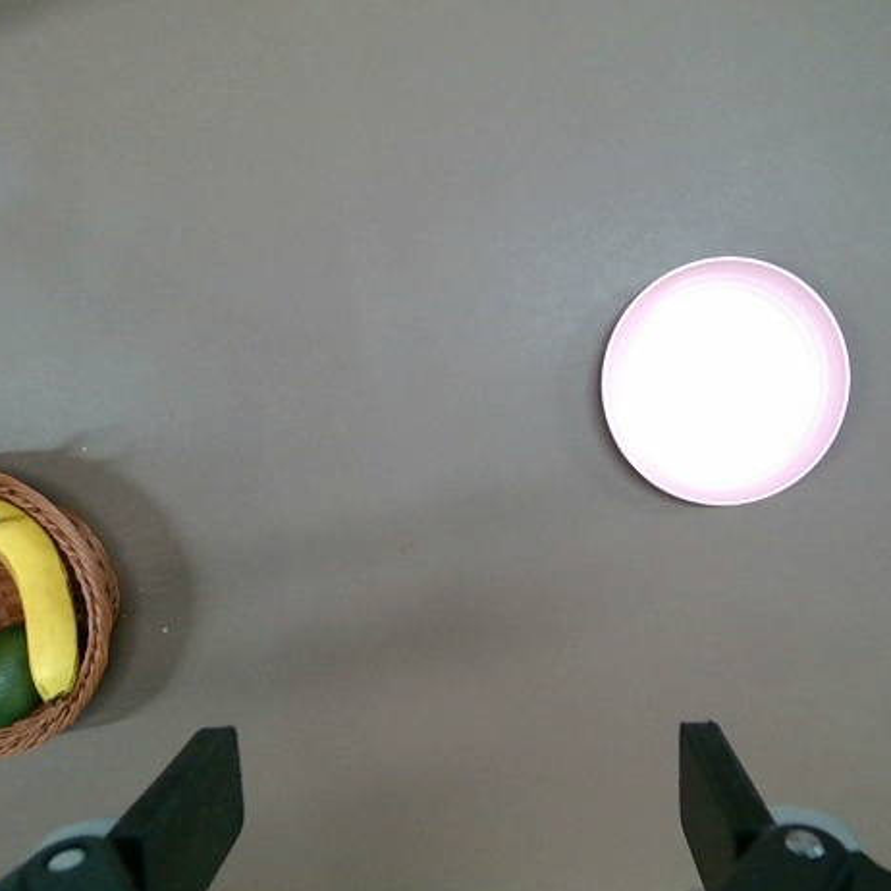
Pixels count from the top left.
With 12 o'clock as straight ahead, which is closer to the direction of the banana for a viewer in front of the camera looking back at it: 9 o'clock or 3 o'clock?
3 o'clock

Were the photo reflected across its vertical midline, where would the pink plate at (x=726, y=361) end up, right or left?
left

